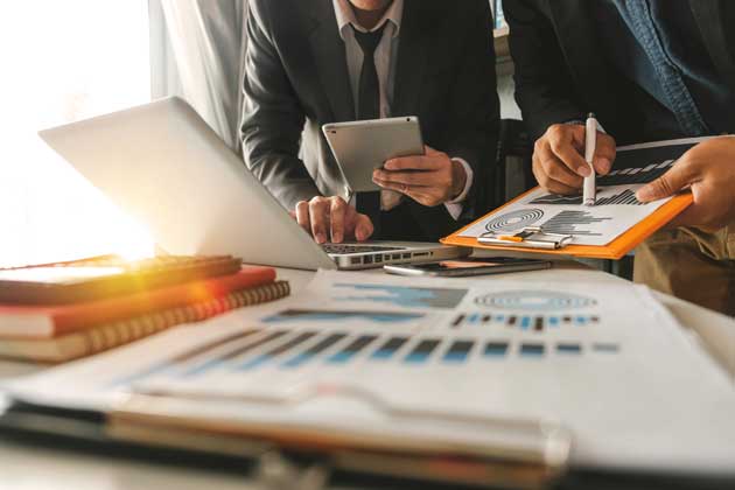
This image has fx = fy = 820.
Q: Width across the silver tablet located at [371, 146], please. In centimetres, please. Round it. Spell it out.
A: twelve centimetres
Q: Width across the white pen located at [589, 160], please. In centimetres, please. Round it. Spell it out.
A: one centimetre
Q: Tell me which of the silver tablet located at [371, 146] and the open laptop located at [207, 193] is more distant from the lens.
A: the silver tablet
